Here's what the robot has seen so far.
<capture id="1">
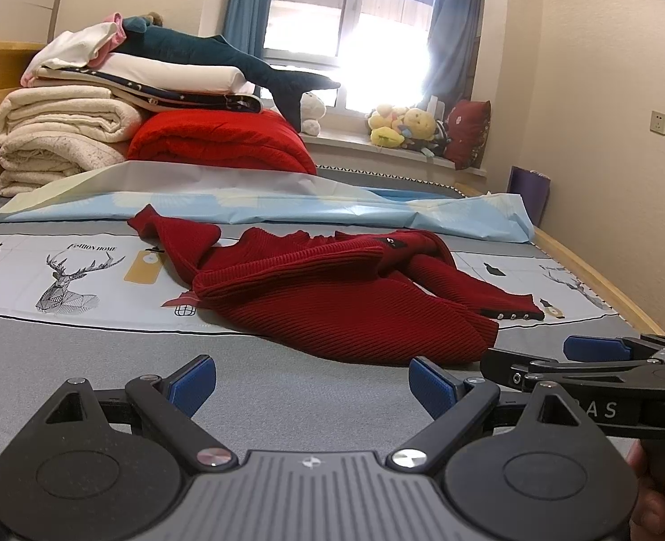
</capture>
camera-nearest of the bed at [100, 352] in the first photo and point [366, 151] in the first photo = The bed at [100, 352] in the first photo
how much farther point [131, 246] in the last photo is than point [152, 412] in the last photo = 53 cm
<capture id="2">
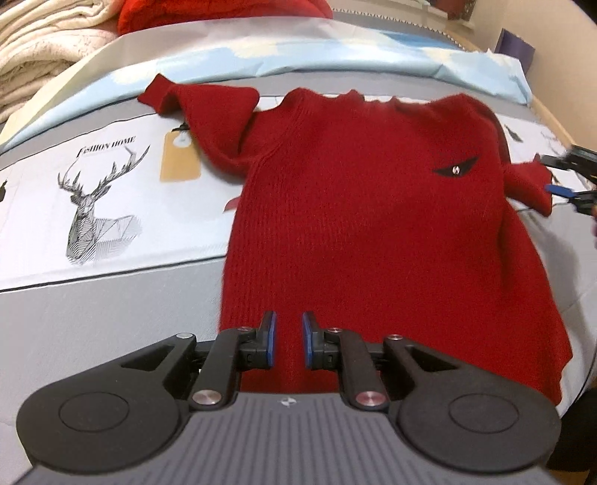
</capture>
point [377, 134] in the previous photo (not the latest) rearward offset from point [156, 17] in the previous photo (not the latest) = 55 cm
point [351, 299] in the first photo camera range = 49 cm
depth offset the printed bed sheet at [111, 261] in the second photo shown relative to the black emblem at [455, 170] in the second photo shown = -6 cm
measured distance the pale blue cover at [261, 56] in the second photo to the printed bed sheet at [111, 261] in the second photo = 54 cm
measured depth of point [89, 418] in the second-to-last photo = 6 cm
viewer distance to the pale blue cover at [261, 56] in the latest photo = 53 cm
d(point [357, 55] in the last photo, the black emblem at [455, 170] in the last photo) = 43 cm
